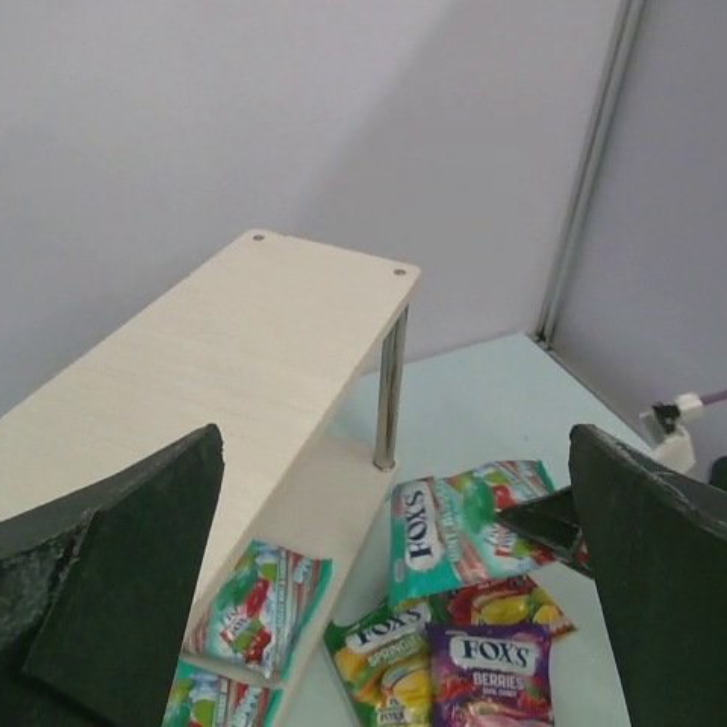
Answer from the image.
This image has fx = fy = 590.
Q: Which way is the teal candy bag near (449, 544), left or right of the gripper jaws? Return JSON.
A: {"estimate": "right"}
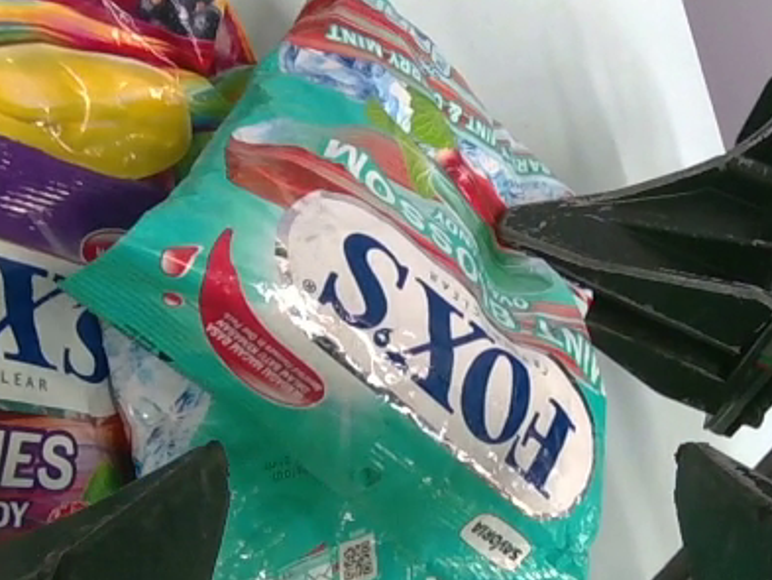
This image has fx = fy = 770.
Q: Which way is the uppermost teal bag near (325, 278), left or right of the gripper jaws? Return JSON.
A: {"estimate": "left"}
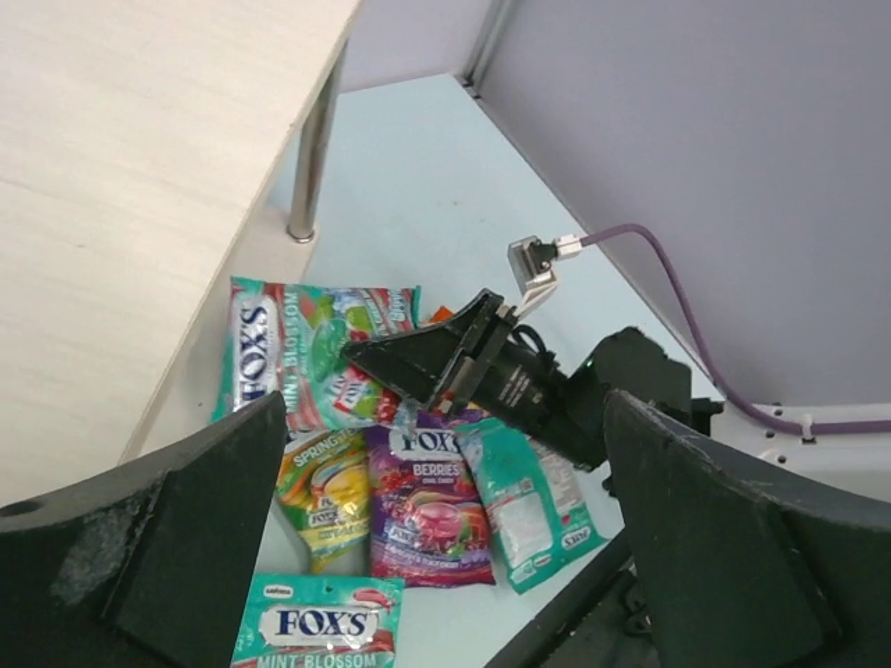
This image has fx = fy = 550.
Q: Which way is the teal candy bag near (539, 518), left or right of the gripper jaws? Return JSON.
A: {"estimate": "right"}
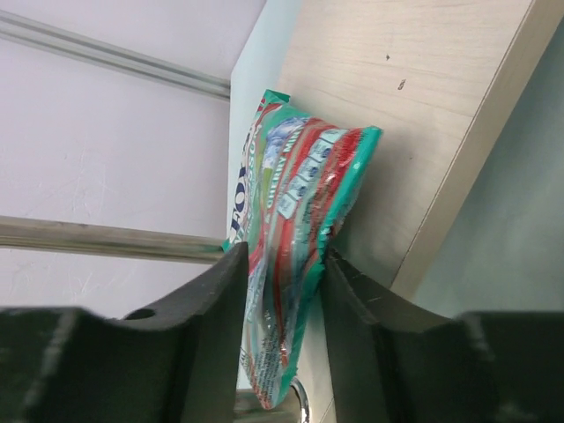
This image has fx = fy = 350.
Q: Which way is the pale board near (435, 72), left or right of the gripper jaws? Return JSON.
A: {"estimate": "right"}
